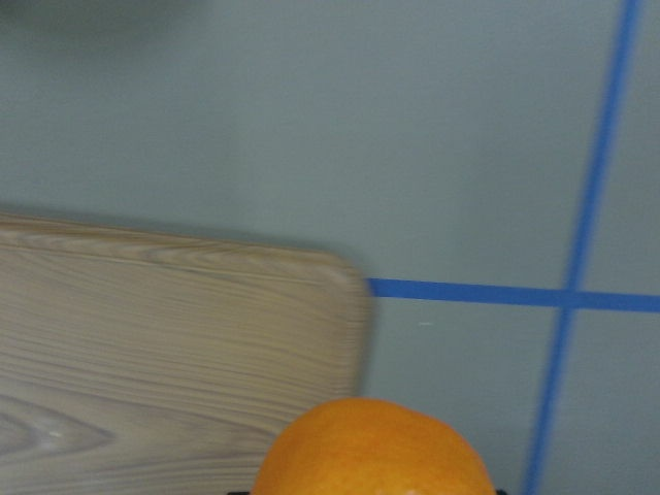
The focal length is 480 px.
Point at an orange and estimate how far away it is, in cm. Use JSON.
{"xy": [376, 450], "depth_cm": 12.1}
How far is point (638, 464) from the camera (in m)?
0.285
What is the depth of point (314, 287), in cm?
24.2
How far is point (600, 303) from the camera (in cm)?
26.7
